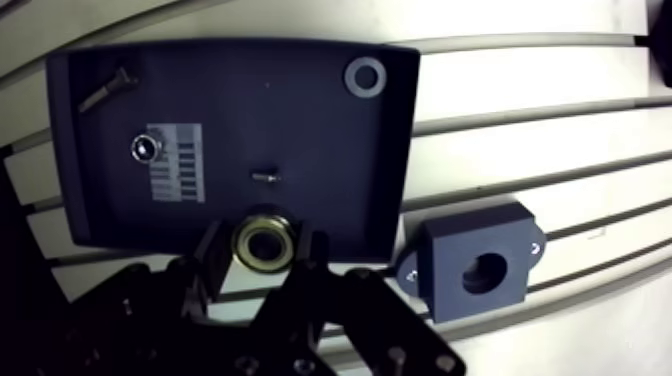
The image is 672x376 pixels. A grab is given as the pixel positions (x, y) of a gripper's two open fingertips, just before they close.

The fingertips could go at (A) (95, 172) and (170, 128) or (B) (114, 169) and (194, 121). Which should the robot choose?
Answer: B

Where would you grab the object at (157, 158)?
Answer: [[134, 117], [171, 175]]

